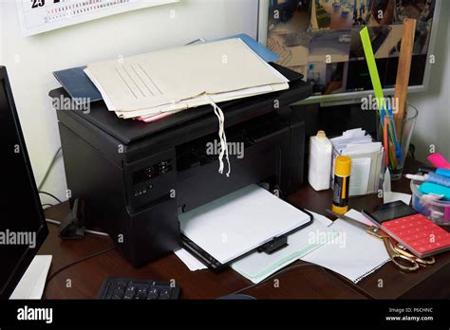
**Question:** Taking the black keyboard at (137,289) as the reference, how far behind it is point (178,33) in depth, in metres?
**Answer:** About 0.33 m further away.

**Question:** At what distance from the camera does point (289,212) appear, in metres?
**Answer:** The depth is 1.49 m.

**Question:** How far from the camera would you say the scissors is, in metres?
**Answer:** Approximately 1.43 m.

**Question:** Report the depth value at the printer output tray. I need it in metres.
**Answer:** 1.43 m from the camera.

**Question:** Point (313,52) nearer to the lens than point (115,220)?
**Answer:** Nope.

